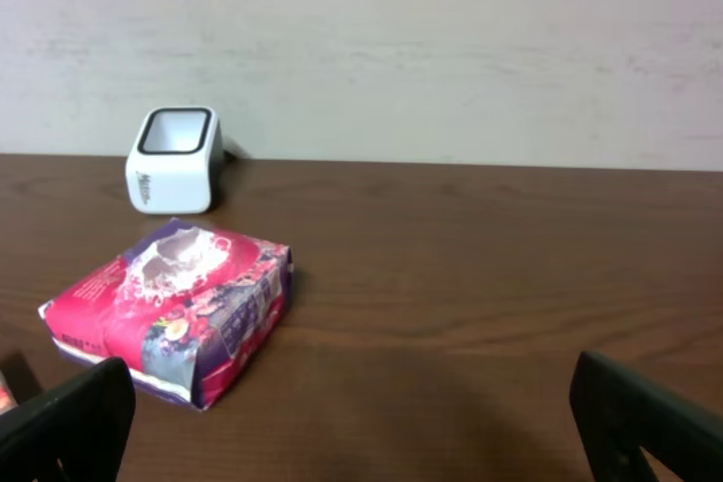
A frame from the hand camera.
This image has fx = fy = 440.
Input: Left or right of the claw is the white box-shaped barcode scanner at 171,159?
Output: For the white box-shaped barcode scanner at 171,159, it's left.
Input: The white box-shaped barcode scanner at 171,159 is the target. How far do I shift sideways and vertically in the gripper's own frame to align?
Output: To center the white box-shaped barcode scanner at 171,159 on the tool axis, the gripper moves 183mm to the left and 41mm down.
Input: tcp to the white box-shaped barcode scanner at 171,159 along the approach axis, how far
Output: 370mm.
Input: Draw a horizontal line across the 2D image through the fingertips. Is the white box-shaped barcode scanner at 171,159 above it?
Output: Yes.
